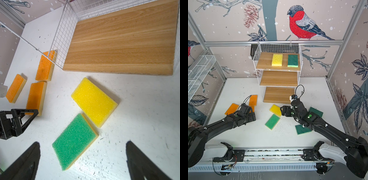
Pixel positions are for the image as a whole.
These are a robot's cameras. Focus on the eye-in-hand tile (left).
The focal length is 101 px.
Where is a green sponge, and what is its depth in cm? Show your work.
Pixel: (73, 141)
Endpoints: (62, 131), (84, 151)
Apparent size = sqrt((84 - 62)^2 + (151 - 131)^2) = 30 px
Real size: about 7.2 cm
Distance from the camera = focal length * real size / apparent size = 101 * 7.2 / 30 = 24.2 cm
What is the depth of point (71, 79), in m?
0.34
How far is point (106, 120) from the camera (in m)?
0.24
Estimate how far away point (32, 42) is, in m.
0.55
